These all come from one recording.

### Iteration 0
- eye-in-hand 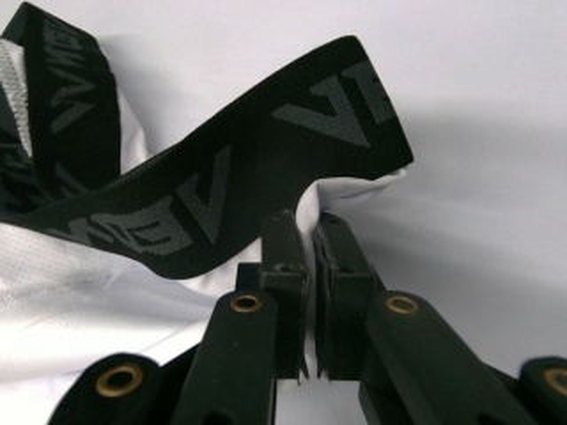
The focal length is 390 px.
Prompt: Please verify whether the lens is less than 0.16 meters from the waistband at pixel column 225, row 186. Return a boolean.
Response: True

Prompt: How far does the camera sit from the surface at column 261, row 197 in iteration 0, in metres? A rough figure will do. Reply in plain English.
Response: The surface at column 261, row 197 in iteration 0 sits 0.11 meters from the camera.


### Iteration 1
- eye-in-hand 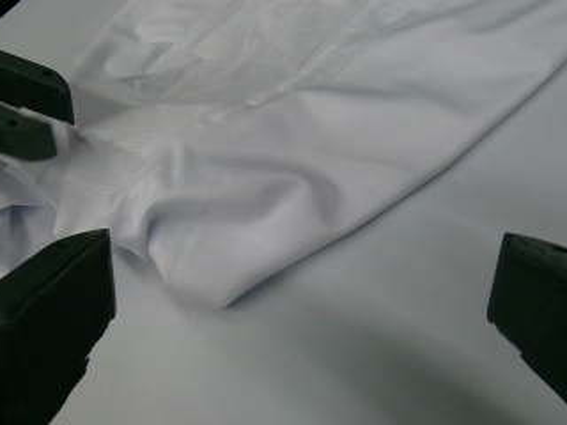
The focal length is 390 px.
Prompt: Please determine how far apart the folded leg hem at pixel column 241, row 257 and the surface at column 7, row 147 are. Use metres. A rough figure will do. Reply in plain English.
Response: The Euclidean distance from the folded leg hem at pixel column 241, row 257 to the surface at column 7, row 147 measures 0.10 meters.

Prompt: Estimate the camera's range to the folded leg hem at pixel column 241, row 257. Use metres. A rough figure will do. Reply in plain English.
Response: The distance between the lens and the folded leg hem at pixel column 241, row 257 is 0.16 meters.

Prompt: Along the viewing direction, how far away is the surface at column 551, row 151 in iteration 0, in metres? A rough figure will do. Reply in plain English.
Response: The distance from the camera to the surface at column 551, row 151 in iteration 0 is 0.12 meters.

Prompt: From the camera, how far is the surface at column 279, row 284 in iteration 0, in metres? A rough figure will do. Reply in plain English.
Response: The depth of the surface at column 279, row 284 in iteration 0 is 0.07 meters.

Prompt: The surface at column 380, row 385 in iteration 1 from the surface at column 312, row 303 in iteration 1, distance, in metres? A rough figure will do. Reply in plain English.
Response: The 3D distance between the surface at column 380, row 385 in iteration 1 and the surface at column 312, row 303 in iteration 1 comes to 0.04 meters.

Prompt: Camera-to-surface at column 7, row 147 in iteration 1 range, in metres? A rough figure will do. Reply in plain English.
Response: The surface at column 7, row 147 in iteration 1 lies at roughly 0.14 meters from the camera.

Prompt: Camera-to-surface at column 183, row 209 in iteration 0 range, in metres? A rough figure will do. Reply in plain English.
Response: The surface at column 183, row 209 in iteration 0 appears at a camera distance of 0.11 meters.

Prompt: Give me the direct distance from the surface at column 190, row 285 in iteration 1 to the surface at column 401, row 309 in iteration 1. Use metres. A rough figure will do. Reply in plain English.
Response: A straight line from the surface at column 190, row 285 in iteration 1 to the surface at column 401, row 309 in iteration 1 would be 0.08 meters long.

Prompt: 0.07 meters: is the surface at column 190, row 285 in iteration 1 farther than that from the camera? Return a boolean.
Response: True

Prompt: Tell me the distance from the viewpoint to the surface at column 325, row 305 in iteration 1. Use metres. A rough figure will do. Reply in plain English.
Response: The depth of the surface at column 325, row 305 in iteration 1 is 0.15 meters.

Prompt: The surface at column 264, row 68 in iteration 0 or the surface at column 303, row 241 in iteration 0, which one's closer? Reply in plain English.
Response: From the camera's viewpoint, the closer of the surface at column 303, row 241 in iteration 0 and the surface at column 264, row 68 in iteration 0 is the surface at column 303, row 241 in iteration 0.

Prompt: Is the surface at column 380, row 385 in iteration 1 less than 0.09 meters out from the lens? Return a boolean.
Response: False

